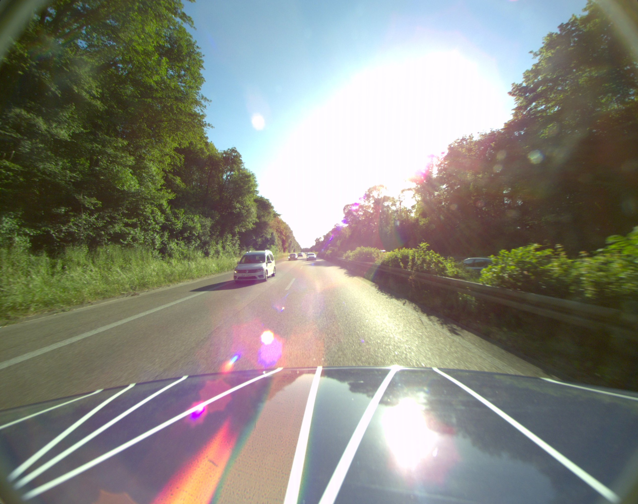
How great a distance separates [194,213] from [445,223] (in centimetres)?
3435

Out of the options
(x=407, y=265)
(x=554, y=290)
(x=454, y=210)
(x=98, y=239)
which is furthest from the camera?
(x=454, y=210)

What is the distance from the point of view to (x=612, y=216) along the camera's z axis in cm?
1496

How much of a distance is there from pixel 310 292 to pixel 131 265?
452 inches

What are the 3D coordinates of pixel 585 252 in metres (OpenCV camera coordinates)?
(19.69, -0.15, 16.62)

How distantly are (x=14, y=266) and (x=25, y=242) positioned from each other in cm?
112

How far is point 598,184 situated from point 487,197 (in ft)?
60.9

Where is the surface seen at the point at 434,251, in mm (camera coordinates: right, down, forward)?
(18799, -502, 37033)

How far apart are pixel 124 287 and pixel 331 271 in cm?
1306

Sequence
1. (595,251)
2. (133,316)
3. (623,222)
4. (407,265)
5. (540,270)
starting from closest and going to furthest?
(540,270)
(133,316)
(407,265)
(623,222)
(595,251)

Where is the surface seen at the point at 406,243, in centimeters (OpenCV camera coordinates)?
(1830, -233, 4747)

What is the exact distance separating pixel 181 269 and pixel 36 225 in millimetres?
6554

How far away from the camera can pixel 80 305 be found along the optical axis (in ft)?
24.9

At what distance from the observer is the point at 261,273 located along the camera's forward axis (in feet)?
40.7

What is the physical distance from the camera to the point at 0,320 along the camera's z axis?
5.72 metres

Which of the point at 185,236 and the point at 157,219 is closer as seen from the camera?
the point at 157,219

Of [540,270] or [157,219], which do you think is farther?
[157,219]

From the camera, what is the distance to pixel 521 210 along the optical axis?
2642 cm

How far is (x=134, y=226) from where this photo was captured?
1541 centimetres

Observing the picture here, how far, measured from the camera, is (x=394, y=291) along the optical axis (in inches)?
341

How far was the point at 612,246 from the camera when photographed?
1493cm

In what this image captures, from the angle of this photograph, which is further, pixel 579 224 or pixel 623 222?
pixel 579 224

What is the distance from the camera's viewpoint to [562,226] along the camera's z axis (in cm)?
1850
